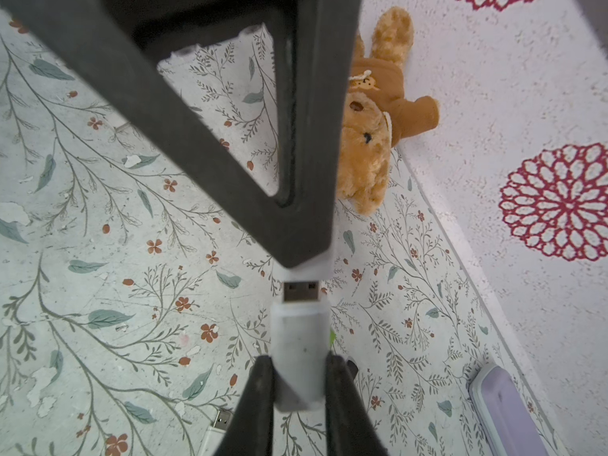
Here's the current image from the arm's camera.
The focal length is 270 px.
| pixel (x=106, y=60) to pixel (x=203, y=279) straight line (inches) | 9.7 |
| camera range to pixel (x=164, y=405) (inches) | 8.9 |
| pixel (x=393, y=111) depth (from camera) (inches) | 14.4 |
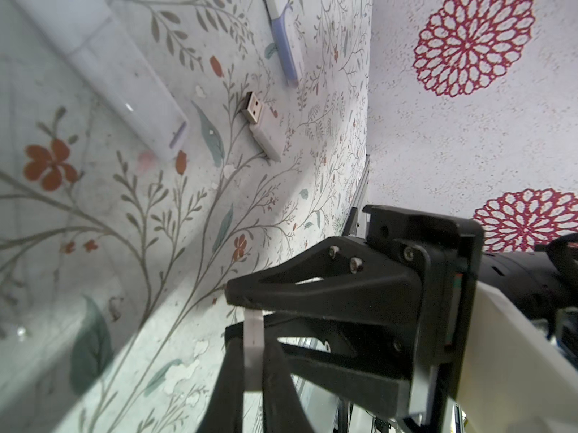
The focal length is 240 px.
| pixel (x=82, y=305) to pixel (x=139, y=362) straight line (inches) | 1.3 |
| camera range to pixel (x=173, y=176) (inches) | 3.6 |
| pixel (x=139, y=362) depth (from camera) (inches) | 3.4 |
